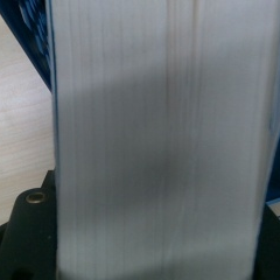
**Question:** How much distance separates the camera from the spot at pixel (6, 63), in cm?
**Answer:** 26.0 centimeters.

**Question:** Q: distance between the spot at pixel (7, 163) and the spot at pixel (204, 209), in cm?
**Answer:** 26.5 centimeters.

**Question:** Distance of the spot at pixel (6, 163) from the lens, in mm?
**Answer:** 271 millimeters.

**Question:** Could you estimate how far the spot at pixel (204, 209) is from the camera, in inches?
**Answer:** 2.6 inches.

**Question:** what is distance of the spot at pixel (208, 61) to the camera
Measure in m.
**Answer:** 0.057 meters.

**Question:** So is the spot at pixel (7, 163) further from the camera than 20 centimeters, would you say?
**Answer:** Yes.

